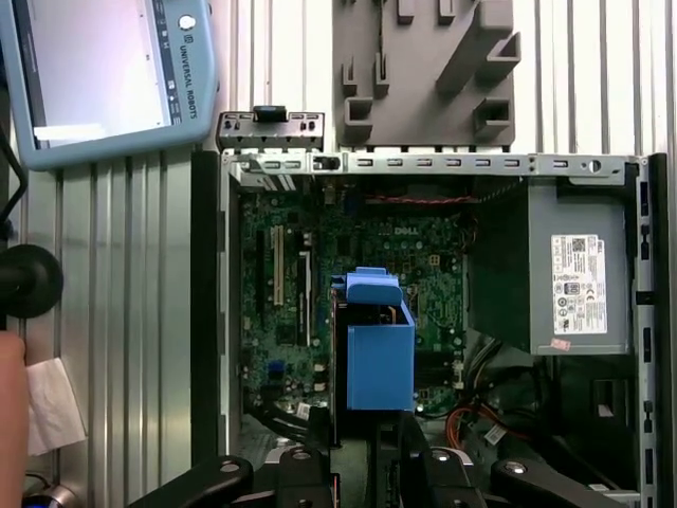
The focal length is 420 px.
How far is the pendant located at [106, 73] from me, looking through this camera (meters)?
0.451 m or so.
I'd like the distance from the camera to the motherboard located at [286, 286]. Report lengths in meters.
The camera is 0.454 m from the motherboard located at [286, 286].
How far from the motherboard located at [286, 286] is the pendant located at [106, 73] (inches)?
Straight line: 12.0 in.
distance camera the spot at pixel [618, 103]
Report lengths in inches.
About 19.4 in.
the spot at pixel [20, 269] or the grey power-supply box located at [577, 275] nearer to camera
The closer one is the grey power-supply box located at [577, 275].
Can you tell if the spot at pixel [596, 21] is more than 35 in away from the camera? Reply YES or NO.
NO
